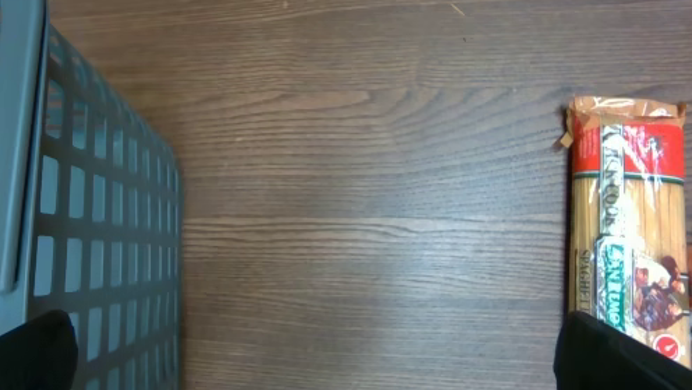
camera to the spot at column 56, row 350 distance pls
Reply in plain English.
The z-distance from the camera to the spot at column 56, row 350 is 0.082m.
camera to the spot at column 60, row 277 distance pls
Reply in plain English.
The z-distance from the camera to the spot at column 60, row 277 is 0.208m.
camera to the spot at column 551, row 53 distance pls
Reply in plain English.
The z-distance from the camera to the spot at column 551, row 53 is 0.441m.
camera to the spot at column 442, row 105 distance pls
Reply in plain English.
The z-distance from the camera to the spot at column 442, row 105 is 0.438m.
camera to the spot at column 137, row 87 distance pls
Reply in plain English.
The z-distance from the camera to the spot at column 137, row 87 is 0.455m.
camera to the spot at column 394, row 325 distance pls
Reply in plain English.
The z-distance from the camera to the spot at column 394, row 325 is 0.413m.
